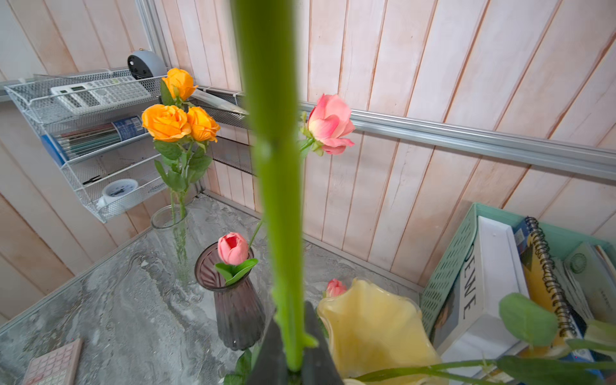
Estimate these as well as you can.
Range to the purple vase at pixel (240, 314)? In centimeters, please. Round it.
41
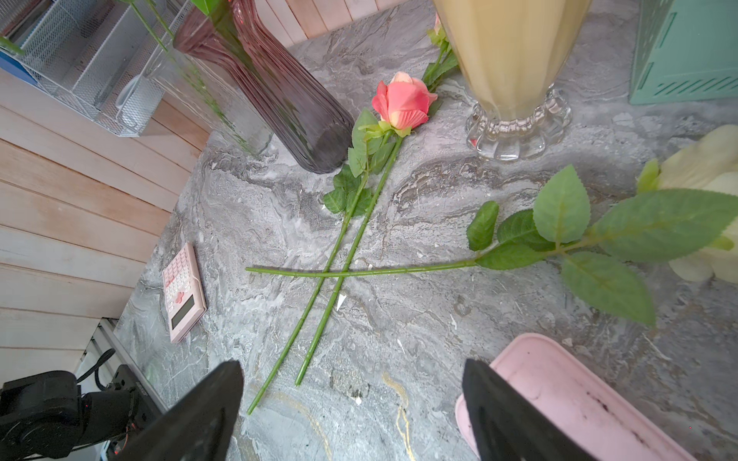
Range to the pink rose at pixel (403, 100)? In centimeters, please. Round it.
29
